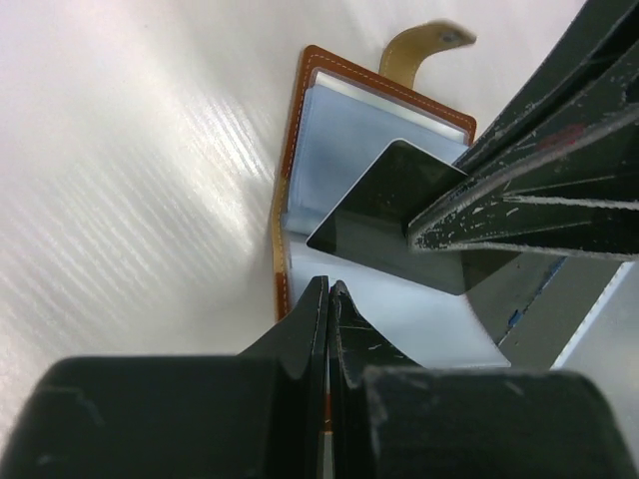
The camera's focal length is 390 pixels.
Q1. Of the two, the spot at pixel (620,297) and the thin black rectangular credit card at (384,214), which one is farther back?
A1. The spot at pixel (620,297) is further.

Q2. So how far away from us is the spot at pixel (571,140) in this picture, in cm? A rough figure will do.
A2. About 10 cm from the camera.

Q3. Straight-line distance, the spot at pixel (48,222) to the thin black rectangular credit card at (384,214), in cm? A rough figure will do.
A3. 11 cm or so.

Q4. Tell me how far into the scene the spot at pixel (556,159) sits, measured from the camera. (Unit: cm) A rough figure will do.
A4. It's about 11 cm away.

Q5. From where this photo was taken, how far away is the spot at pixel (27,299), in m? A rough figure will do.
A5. I'd estimate 0.12 m.

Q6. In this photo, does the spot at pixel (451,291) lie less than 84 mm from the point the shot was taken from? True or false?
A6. False.

